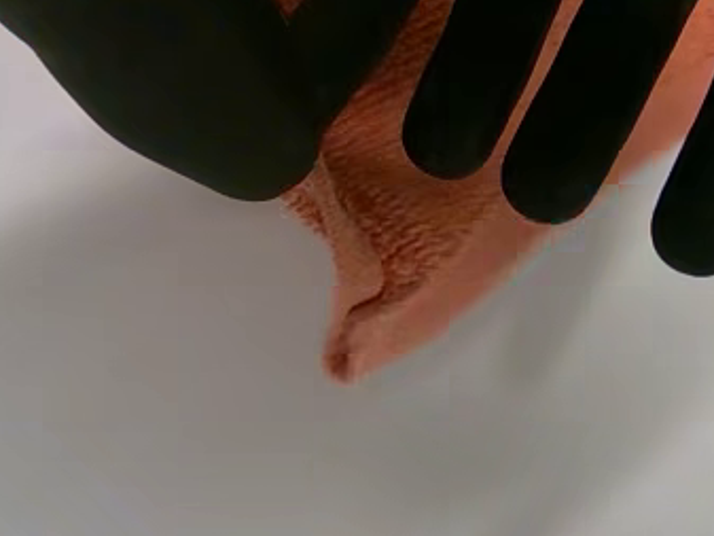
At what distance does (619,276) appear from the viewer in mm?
204

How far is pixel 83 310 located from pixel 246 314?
0.032 m

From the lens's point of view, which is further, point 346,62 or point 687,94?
point 687,94

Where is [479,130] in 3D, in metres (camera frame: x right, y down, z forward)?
(0.022, -0.024, 0.145)

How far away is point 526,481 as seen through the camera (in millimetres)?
193

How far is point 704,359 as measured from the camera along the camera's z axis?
206mm

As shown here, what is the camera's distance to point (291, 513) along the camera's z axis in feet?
0.592

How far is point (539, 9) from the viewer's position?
13.5 cm

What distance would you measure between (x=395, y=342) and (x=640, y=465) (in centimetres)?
7.0

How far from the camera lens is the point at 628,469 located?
0.651 ft

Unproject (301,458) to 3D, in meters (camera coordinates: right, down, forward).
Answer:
(-0.011, 0.041, 0.182)

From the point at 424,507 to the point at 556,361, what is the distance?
46 millimetres

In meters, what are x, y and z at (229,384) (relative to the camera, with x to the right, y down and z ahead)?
(-0.026, 0.024, 0.180)

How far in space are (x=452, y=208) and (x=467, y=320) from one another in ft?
0.096

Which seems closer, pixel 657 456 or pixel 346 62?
pixel 346 62

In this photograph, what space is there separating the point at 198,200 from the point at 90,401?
4.6 centimetres

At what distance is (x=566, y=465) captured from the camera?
0.641 ft

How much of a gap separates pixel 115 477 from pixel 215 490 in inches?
0.78

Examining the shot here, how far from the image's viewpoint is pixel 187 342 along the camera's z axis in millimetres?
178

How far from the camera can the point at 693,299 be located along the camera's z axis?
0.685ft
